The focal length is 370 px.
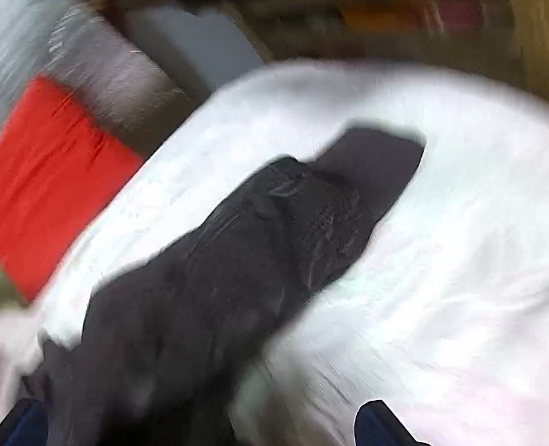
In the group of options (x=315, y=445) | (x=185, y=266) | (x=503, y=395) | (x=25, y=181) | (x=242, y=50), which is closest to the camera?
(x=503, y=395)

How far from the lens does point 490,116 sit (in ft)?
0.849

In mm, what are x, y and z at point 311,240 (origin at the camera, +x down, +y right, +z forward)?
(10, 22, 219)

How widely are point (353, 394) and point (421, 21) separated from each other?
2.090ft

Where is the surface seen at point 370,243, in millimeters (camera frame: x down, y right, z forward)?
(13, 67, 252)

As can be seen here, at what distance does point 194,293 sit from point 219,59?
825 millimetres

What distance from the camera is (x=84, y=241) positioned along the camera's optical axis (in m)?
0.554

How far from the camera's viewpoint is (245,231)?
22.2 cm

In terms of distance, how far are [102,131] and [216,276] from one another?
0.612 m

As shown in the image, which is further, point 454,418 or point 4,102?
point 4,102

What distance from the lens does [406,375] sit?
18.3 centimetres

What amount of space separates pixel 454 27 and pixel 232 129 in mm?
400

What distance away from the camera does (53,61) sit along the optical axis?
0.673 m

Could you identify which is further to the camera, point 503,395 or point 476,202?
point 476,202

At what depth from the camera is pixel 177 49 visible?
82.2 centimetres

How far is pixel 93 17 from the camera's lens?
0.664m

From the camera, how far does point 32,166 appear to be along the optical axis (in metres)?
0.649

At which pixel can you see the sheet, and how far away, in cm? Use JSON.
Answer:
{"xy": [493, 320], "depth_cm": 17.3}
